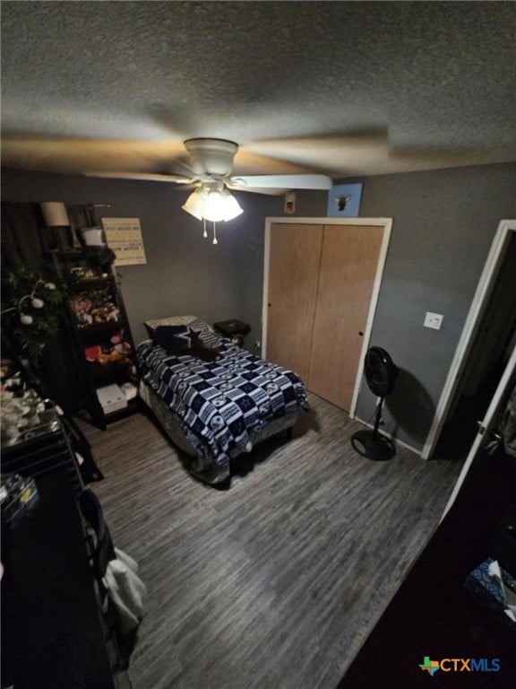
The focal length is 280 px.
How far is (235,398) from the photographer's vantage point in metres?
2.23

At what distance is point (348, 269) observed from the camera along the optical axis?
2.71 m

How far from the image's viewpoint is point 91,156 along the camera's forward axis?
1.60m

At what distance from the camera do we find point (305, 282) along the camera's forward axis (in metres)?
3.12

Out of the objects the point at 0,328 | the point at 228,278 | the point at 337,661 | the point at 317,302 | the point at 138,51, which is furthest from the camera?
the point at 228,278

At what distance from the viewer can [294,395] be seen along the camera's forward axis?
8.17 ft

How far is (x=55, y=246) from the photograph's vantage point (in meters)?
2.41

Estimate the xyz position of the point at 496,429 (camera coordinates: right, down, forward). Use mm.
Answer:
(1366, 484, 1583)

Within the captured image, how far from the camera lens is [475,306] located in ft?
6.49

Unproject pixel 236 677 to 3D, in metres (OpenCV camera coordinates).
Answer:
(-0.10, 1.55, 1.29)

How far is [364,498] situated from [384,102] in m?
2.38

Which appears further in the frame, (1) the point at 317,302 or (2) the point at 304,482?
(1) the point at 317,302

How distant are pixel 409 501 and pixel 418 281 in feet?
5.70

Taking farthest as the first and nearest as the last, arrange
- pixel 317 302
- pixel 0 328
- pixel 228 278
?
1. pixel 228 278
2. pixel 317 302
3. pixel 0 328

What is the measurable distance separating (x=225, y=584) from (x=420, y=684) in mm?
1204

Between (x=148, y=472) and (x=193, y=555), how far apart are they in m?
0.82

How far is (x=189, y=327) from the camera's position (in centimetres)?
323

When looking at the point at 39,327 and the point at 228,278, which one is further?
the point at 228,278

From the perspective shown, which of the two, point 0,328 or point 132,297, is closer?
point 0,328

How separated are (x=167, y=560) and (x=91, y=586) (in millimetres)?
992

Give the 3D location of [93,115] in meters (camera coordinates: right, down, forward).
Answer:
(-0.55, -0.76, 0.92)

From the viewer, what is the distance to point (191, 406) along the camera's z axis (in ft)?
7.23

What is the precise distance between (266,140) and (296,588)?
238 centimetres
